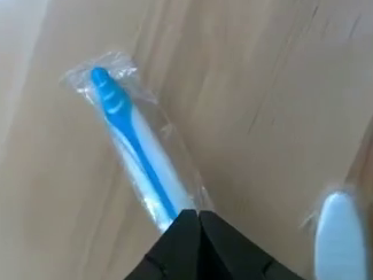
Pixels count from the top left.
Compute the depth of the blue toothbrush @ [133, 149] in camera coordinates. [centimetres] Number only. 14.2
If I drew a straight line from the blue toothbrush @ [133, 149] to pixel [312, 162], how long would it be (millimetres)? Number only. 64
